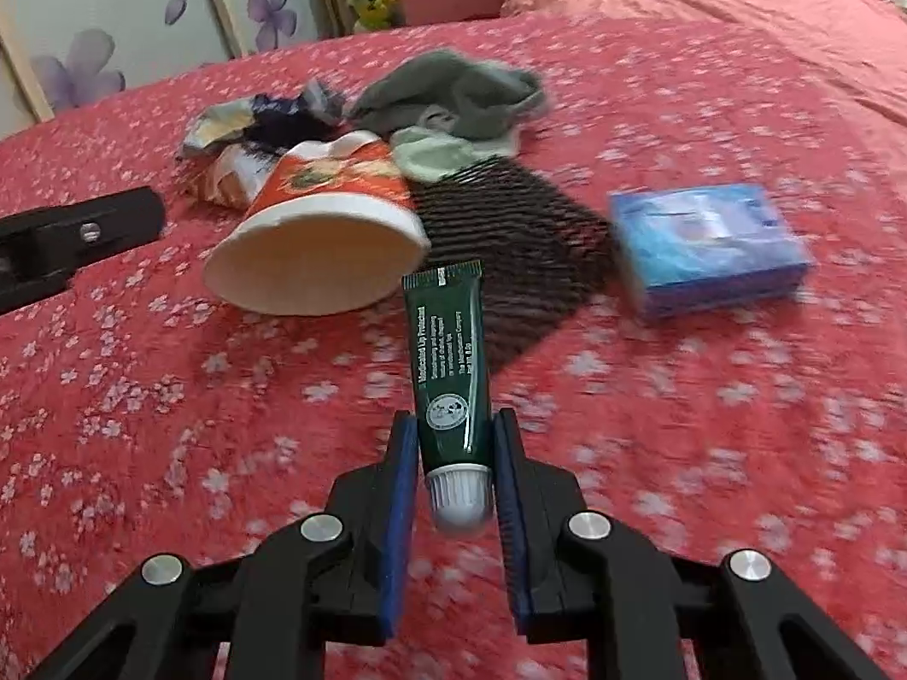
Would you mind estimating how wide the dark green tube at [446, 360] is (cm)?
About 1.6 cm.
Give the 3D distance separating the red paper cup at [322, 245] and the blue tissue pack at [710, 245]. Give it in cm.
About 13.5 cm.
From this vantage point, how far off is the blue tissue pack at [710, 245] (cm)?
About 17.1 cm.
